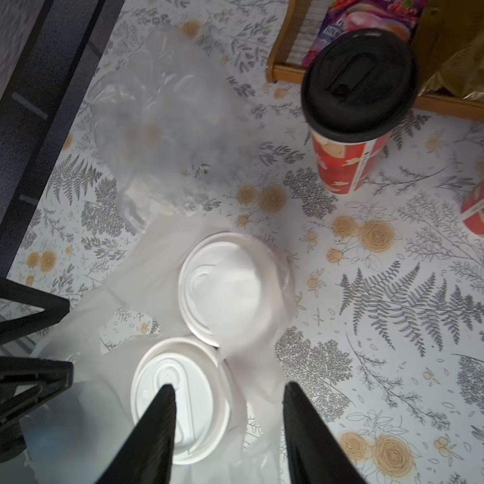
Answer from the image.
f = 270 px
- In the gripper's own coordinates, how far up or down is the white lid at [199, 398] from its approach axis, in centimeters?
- down 10.1 cm
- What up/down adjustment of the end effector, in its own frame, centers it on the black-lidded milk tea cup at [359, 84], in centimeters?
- up 9.7 cm
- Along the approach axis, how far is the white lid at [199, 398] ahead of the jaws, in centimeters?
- around 7.2 cm
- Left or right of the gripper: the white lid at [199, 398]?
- left
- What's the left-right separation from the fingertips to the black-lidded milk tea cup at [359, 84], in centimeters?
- right 10.1 cm
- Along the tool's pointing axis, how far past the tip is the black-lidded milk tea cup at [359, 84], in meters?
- around 0.177 m
